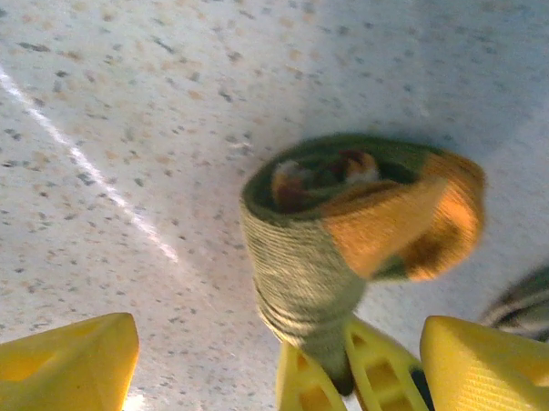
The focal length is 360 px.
Operator: The sock at (x=346, y=233) vs point (x=532, y=265): is the first one nearer the camera?
Robot: Yes
Operator: For this image, determine the depth of point (x=443, y=141). (in mm) Tell me briefly.
Robot: It's about 154 millimeters away.
Operator: What's the spatial distance between point (x=532, y=265) and the sock at (x=346, y=233)? (in mm) Tell me briefly.
Robot: About 206 millimeters apart.
Operator: Depth reading at point (x=99, y=97)? (in mm) Tell me briefly.
Robot: That's 109 millimeters.
Operator: If you measured straight from point (x=118, y=380) to point (x=443, y=141) with a ruler, what would you get? (in mm) Tell me briefly.
Robot: About 149 millimeters.
Operator: How much farther from the camera is point (x=497, y=49) than point (x=118, y=380)? (in mm) Tell me briefly.
Robot: Approximately 51 millimeters.
Operator: Quick one: depth of point (x=445, y=147)? (in mm) Tell me briefly.
Robot: Looks like 157 millimeters.
